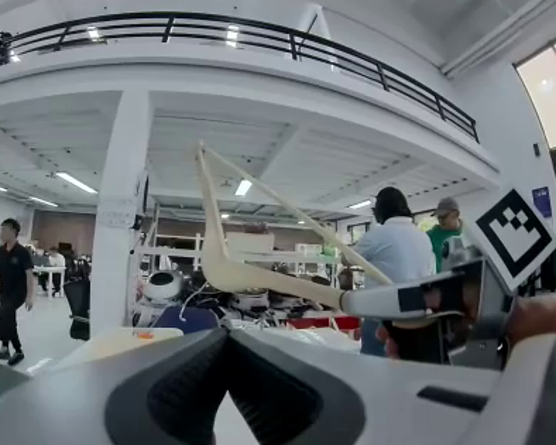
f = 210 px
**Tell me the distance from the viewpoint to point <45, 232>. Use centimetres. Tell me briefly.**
Approximately 338 cm.

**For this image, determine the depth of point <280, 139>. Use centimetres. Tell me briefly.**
I'd estimate 261 cm.

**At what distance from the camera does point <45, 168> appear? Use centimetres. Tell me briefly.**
Around 230 cm.

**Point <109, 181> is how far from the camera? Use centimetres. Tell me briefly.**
112 cm from the camera.

